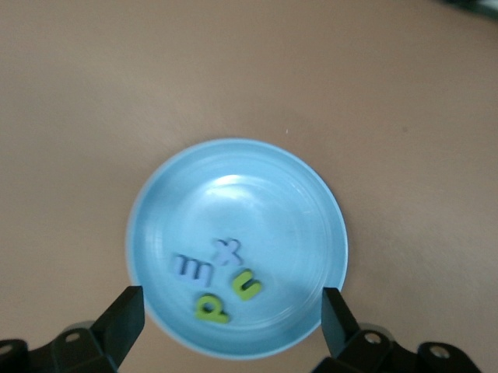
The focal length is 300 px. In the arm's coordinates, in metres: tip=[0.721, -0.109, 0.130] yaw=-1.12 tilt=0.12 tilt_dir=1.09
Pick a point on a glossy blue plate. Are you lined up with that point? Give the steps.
Glossy blue plate: pixel (237, 241)
Spot straight below the gripper: (250, 255)
Gap right in the picture ≈ -0.012 m
Gap up in the picture ≈ 0.014 m
Picture right, in the arm's axes = (cos(yaw), sin(yaw)) = (cos(-1.12), sin(-1.12)) = (0.436, -0.900)
Picture up, in the arm's axes = (-sin(yaw), cos(yaw)) = (0.900, 0.436)
Move = gap right × picture right + gap up × picture up = -0.012 × (0.436, -0.900) + 0.014 × (0.900, 0.436) = (0.007, 0.017) m
New position = tip + move = (0.721, -0.109) + (0.007, 0.017) = (0.728, -0.092) m
Length of the move = √(0.007² + 0.017²) = 0.018 m
Lined up (within 0.02 m)? 0.018 < 0.02, so yes
